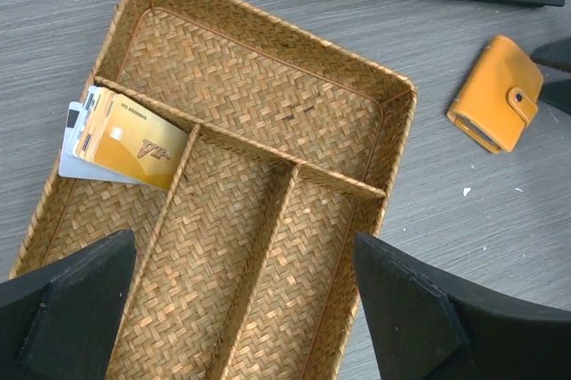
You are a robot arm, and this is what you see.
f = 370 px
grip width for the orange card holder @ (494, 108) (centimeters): 8
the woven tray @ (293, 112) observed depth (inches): 14
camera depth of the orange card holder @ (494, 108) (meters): 0.38
